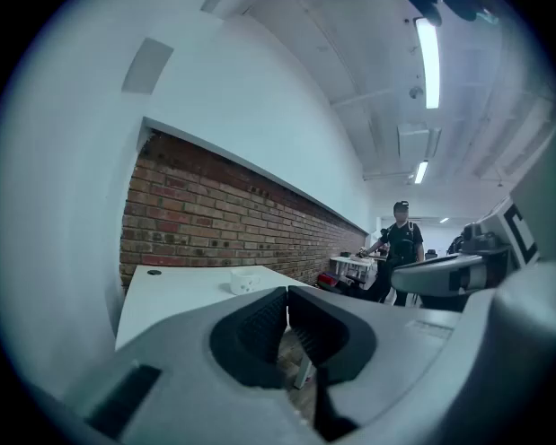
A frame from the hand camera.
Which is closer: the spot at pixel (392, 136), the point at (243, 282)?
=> The point at (243, 282)
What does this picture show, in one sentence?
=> It shows a gripper's view of a white table beside a partly brick wall, with a person standing in the background.
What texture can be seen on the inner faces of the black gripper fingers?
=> Fine ridges
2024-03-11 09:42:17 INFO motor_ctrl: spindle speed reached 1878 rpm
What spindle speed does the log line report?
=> The log line reports a spindle speed of 1878 rpm.
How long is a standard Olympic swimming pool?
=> A standard Olympic swimming pool is 50 metres long.
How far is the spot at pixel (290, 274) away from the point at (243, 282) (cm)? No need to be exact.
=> Around 93 centimeters
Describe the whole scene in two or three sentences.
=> A wide-angle view shows a room with white walls, a strip of exposed brick and bright ceiling lights. A pale table with a small white container on it stands in front of the bricks, and a person in dark clothing and a cap stands further back on the right. The black jaws of a gripper are in the foreground.
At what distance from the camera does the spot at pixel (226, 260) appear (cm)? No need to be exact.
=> Around 85 centimeters
